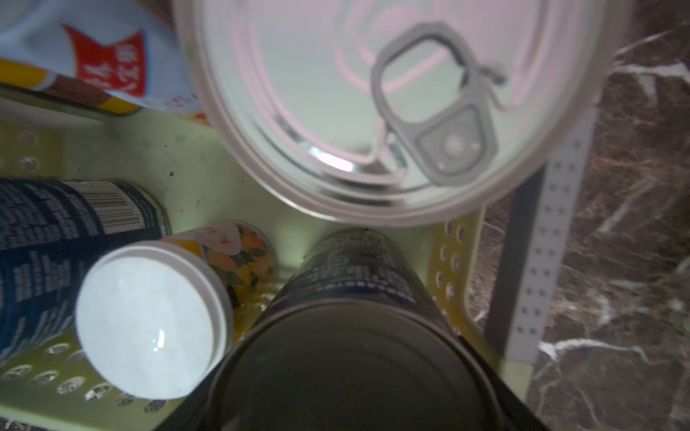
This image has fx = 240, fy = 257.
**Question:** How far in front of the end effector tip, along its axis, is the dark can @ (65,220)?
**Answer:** 3.9 cm

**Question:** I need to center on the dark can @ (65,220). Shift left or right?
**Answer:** left

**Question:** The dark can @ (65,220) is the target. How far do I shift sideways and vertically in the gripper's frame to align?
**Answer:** left by 13.4 cm, up by 3.4 cm

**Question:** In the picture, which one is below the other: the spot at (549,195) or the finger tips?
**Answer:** the finger tips

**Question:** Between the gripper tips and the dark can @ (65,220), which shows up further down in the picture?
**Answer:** the gripper tips

